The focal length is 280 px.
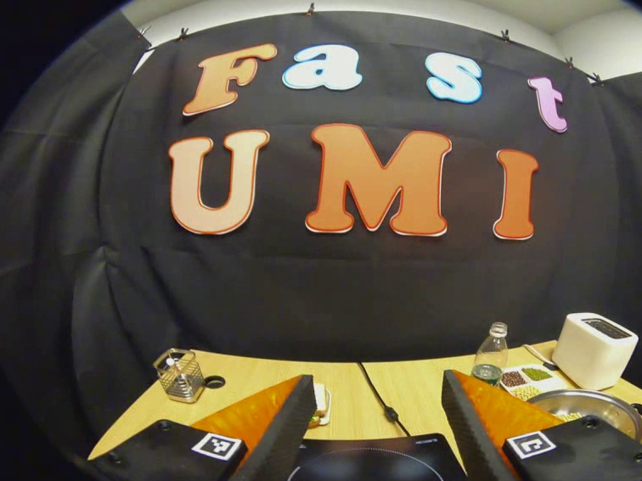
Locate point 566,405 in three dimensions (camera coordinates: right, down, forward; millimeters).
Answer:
(433, 348, 245)

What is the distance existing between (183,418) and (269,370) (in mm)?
282

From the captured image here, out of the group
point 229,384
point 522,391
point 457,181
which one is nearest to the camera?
point 522,391

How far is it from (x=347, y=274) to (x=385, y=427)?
0.429 metres

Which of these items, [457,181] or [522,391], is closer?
[522,391]

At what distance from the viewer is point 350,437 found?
1.199 ft

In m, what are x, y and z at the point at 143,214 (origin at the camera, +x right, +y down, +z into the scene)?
(-0.592, -0.106, 0.757)

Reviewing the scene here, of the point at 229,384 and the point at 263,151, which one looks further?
the point at 263,151

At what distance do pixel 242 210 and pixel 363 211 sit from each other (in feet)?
1.049

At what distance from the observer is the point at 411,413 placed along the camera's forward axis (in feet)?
1.376

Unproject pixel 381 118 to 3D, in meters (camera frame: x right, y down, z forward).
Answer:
(0.150, -0.384, 0.663)

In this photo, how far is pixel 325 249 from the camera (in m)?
0.691

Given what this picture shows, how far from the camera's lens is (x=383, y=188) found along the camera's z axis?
663mm

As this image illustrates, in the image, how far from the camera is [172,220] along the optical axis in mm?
743

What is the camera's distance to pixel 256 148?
697 mm

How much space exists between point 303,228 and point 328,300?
0.223 m

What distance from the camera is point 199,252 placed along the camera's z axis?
73.7cm

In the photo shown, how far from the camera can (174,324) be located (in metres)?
0.817

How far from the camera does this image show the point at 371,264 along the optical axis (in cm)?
68.2

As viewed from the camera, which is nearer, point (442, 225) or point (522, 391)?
point (522, 391)

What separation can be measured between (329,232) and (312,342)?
0.350 m

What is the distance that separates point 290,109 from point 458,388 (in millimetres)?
790

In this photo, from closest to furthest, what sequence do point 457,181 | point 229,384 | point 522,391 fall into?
point 522,391 < point 229,384 < point 457,181
